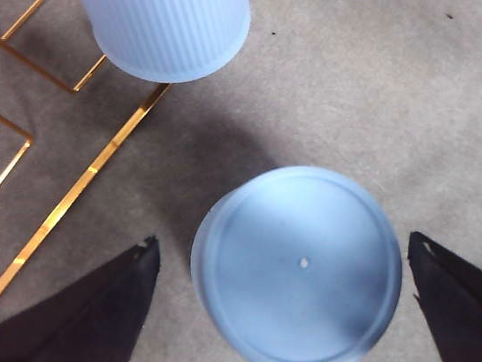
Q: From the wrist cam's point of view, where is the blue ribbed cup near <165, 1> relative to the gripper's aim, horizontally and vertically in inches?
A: left: 2.0 inches, then up: 2.8 inches
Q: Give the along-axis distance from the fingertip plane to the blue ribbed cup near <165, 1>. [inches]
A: 2.9 inches
